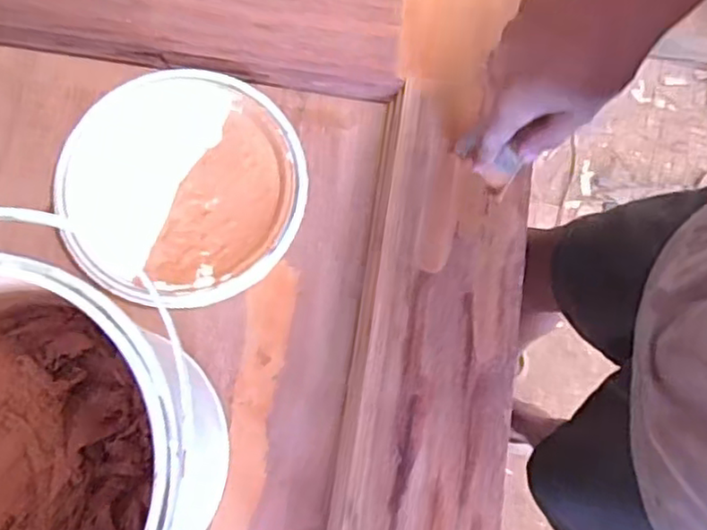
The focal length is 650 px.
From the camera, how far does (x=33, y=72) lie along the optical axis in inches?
19.42

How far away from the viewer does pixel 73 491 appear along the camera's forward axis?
1.115ft

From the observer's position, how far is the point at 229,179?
1.567ft

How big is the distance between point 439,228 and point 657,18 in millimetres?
187

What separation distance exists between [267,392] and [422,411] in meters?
0.106

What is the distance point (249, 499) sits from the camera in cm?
43.0

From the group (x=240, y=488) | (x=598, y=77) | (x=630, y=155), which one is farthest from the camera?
(x=630, y=155)

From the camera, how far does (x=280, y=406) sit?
0.444m

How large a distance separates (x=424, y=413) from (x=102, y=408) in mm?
207

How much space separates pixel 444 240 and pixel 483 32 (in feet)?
0.568

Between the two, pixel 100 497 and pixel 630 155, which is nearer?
pixel 100 497

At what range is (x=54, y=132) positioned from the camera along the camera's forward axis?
48.1 cm

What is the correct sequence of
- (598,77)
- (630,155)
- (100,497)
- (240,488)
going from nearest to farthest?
(100,497), (598,77), (240,488), (630,155)

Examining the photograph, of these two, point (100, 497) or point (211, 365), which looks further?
point (211, 365)

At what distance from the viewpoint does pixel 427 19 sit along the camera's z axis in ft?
1.691

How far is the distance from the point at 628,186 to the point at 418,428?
3.932 feet

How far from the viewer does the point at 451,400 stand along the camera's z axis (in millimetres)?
444

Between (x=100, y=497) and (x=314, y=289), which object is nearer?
(x=100, y=497)

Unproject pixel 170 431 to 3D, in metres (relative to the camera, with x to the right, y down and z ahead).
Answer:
(-0.074, 0.068, 0.262)

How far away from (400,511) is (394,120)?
0.925 ft

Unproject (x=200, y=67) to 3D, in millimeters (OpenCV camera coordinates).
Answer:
(-118, -152, 497)

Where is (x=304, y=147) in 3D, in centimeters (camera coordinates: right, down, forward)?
(-3.7, -8.9, 49.3)

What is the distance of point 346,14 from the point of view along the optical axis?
1.666ft
